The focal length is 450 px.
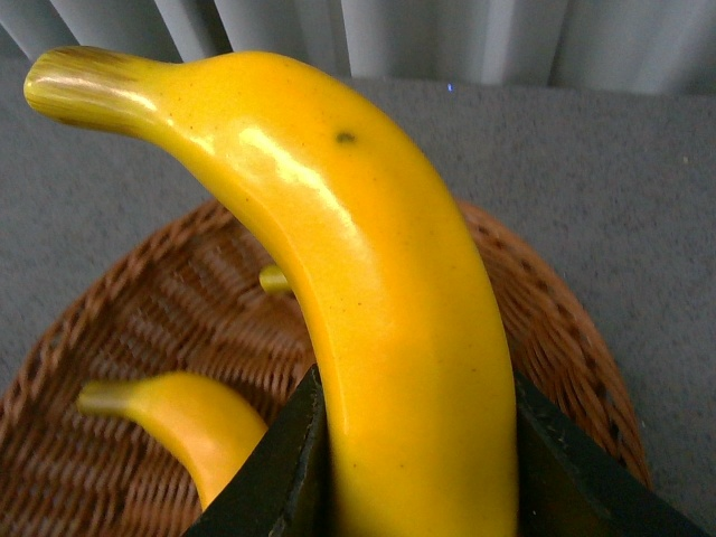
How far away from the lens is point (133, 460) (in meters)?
0.23

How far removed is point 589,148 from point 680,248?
9.9cm

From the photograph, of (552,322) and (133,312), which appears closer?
(552,322)

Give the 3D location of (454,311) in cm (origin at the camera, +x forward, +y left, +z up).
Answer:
(7.5, -1.6, -0.6)

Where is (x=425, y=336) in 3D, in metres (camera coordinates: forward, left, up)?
(0.072, -0.011, -0.010)

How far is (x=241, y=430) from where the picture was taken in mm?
193

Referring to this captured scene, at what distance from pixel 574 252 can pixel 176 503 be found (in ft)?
0.85

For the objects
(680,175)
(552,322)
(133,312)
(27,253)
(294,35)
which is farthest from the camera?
(294,35)

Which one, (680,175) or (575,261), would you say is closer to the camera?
(575,261)

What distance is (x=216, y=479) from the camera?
0.593ft

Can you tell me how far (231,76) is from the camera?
8.5cm

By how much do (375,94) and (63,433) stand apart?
0.33 m

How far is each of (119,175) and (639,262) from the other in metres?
0.39

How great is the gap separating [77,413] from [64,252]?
165mm

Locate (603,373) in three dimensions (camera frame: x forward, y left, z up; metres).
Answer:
(0.169, -0.093, -0.038)

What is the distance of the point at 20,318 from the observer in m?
0.30

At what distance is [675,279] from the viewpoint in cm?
25.4

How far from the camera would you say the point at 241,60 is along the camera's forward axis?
0.09 metres

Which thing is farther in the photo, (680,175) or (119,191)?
(119,191)

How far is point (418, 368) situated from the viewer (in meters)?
0.07

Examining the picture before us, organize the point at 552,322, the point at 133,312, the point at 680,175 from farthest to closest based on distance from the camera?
the point at 680,175 → the point at 133,312 → the point at 552,322

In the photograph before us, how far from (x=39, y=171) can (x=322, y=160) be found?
41.5 cm

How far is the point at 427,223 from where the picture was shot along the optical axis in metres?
0.08
